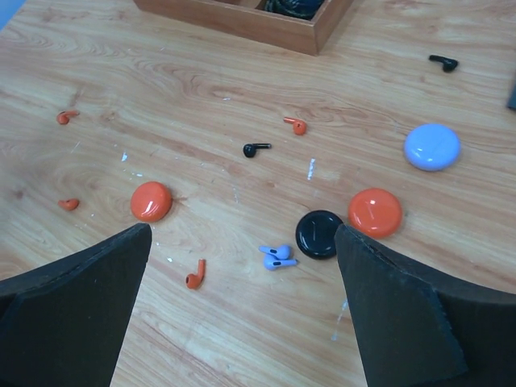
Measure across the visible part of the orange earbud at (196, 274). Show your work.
Actual size ~ 3.3 cm
Edge pixels: (189, 288), (204, 259)
Apparent size = sqrt((204 - 189)**2 + (288 - 259)**2) = 33 px
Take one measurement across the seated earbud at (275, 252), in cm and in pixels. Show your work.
Actual size ~ 2.9 cm
Edge pixels: (262, 252), (290, 252)
Apparent size = 290 - 262 = 28 px
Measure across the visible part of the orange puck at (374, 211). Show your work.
Actual size ~ 4.9 cm
Edge pixels: (351, 200), (400, 224)
Apparent size = sqrt((400 - 351)**2 + (224 - 200)**2) = 55 px
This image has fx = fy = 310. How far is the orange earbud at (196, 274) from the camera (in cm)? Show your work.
Depth = focal length * actual size / apparent size = 310 * 3.3 / 33 = 31.0 cm
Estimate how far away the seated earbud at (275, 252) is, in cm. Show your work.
Depth = focal length * actual size / apparent size = 310 * 2.9 / 28 = 32.1 cm
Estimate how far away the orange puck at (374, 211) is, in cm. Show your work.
Depth = focal length * actual size / apparent size = 310 * 4.9 / 55 = 27.6 cm
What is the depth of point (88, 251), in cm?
10.7
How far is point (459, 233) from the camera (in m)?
0.287
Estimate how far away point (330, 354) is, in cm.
27.7
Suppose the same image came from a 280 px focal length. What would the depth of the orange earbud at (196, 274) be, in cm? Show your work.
Depth = focal length * actual size / apparent size = 280 * 3.3 / 33 = 28.0 cm
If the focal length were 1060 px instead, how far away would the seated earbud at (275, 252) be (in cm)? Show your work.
Depth = focal length * actual size / apparent size = 1060 * 2.9 / 28 = 109.8 cm
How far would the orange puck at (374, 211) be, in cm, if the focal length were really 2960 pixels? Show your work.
Depth = focal length * actual size / apparent size = 2960 * 4.9 / 55 = 263.7 cm
